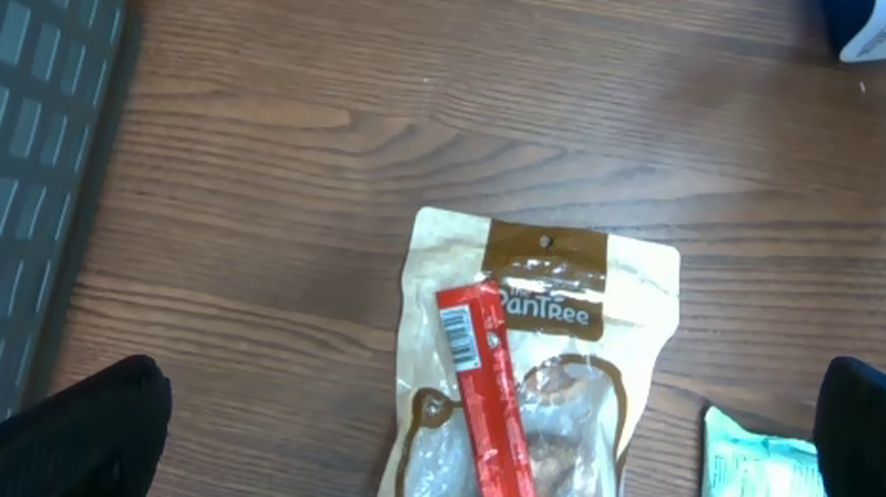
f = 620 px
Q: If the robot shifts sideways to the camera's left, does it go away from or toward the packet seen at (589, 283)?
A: away from
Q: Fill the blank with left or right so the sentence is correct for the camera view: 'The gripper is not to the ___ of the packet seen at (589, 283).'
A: right
